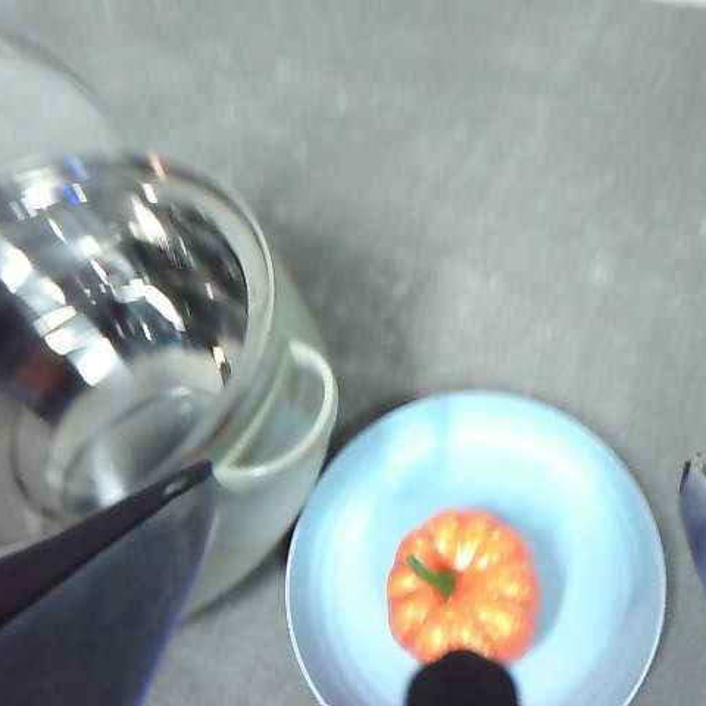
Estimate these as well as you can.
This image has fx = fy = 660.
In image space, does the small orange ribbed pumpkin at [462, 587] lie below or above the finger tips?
below
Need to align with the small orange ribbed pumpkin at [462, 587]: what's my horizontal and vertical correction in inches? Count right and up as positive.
[0.2, -5.8]
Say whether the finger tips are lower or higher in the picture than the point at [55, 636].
higher
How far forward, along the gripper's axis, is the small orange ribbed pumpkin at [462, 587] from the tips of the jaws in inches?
5.4
